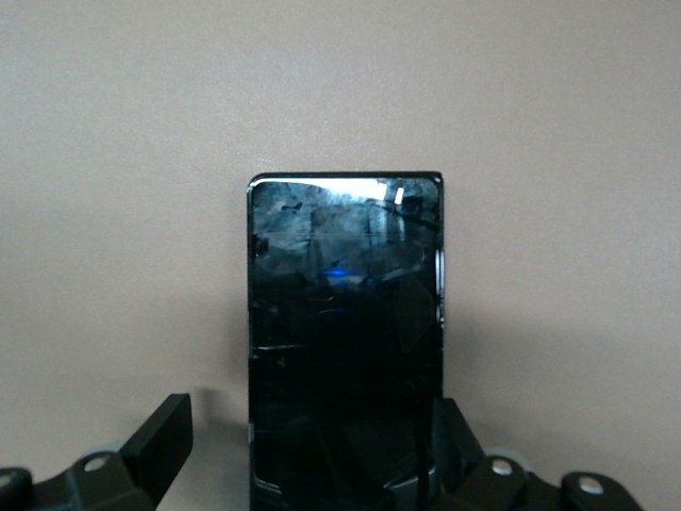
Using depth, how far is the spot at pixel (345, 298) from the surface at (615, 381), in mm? Around 113 mm.
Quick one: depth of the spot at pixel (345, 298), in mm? Roughly 151 mm from the viewpoint.
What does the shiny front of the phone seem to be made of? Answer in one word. Glass
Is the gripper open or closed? It is open
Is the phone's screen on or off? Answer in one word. Off
